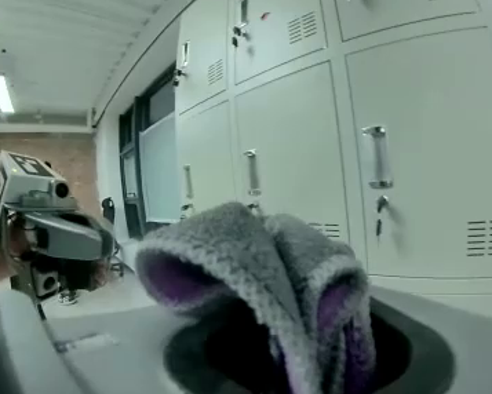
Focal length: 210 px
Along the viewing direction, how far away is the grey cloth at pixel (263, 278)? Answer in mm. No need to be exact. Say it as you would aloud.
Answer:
sixty-three millimetres
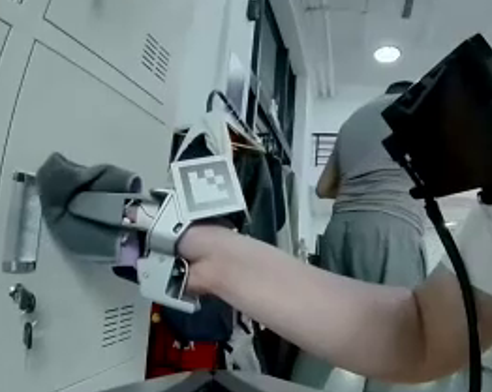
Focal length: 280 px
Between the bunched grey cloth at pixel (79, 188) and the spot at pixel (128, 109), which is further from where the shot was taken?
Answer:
the spot at pixel (128, 109)
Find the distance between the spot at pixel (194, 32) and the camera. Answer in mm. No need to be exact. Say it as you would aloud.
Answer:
one thousand four hundred sixty-five millimetres
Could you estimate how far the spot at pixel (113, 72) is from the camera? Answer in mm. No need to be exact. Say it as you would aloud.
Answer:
three hundred sixty-eight millimetres
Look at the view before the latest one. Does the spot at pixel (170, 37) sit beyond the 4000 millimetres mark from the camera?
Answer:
no
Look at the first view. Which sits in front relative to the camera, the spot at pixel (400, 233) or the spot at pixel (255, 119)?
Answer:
the spot at pixel (400, 233)
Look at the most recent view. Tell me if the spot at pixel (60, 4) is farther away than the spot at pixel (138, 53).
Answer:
no
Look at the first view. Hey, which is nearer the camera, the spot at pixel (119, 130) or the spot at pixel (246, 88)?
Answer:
the spot at pixel (246, 88)
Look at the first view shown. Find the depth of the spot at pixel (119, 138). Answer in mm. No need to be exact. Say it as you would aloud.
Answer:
three thousand six hundred seventy-three millimetres
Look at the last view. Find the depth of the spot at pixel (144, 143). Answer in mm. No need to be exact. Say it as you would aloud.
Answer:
four hundred thirty-nine millimetres
